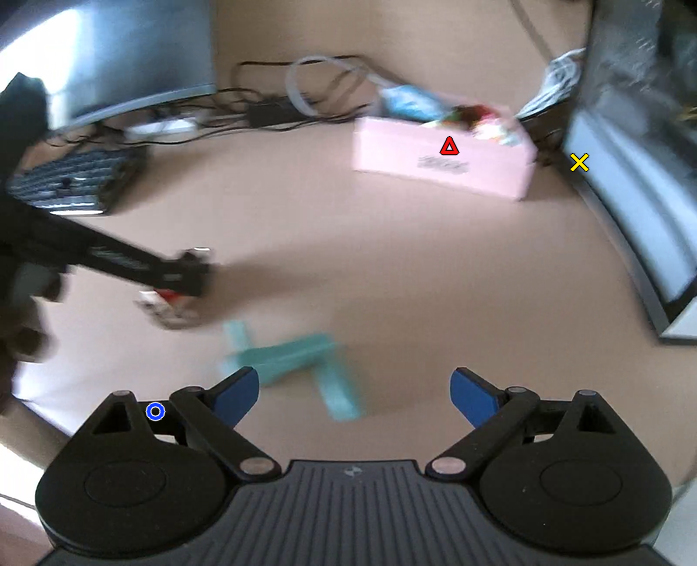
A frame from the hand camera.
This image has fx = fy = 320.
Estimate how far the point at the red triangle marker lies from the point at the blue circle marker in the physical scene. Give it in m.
Around 0.351 m.
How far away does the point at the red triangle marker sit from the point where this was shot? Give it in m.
Around 0.314 m.
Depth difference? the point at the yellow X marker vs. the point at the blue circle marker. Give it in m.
Around 0.264 m.
